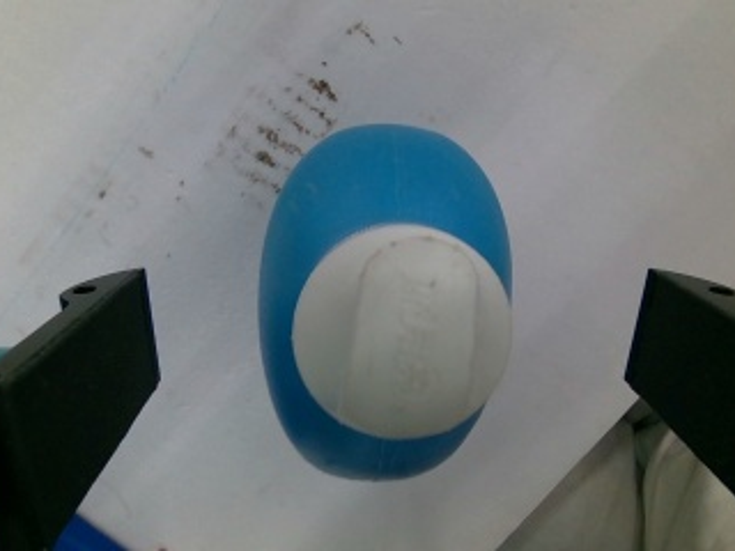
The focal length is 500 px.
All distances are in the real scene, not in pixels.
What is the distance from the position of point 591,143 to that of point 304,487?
0.788ft

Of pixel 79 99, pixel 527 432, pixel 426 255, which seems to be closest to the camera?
pixel 426 255

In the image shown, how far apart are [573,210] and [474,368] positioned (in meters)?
0.220

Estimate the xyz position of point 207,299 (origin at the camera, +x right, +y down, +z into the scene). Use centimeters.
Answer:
(-8.4, 1.3, 25.9)

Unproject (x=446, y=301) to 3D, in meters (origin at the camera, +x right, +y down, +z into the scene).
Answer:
(0.010, 0.003, 0.064)

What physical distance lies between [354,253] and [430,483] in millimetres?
248

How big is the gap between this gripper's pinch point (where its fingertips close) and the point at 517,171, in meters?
0.173

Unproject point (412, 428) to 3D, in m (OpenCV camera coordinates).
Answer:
(0.006, 0.022, 0.073)

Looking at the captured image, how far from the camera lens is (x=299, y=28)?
242 mm

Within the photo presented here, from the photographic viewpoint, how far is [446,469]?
0.281 metres

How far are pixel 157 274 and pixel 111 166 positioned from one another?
59 millimetres

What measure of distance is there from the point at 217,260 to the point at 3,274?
0.113 m

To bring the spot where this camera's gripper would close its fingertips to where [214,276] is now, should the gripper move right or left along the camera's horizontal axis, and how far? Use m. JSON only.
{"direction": "left", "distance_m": 0.085}

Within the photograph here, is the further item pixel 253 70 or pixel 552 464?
pixel 552 464

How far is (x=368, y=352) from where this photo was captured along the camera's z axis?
0.066 meters

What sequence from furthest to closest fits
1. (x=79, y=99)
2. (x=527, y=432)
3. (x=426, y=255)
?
(x=527, y=432)
(x=79, y=99)
(x=426, y=255)

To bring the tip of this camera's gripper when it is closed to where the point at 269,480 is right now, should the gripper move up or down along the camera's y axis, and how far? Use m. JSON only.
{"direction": "down", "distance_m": 0.107}

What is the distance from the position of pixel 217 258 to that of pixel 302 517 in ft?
0.505

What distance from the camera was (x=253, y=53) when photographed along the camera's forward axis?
24.3cm

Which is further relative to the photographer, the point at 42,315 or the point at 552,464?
the point at 552,464

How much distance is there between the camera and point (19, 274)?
25.2cm

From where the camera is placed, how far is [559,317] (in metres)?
0.271

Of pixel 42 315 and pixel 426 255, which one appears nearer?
pixel 426 255

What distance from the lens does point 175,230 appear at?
0.253 m

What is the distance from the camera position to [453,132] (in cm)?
25.4

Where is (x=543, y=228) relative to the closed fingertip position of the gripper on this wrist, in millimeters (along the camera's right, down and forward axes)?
(86, -32, 150)

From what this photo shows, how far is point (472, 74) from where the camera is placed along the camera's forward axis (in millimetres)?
250
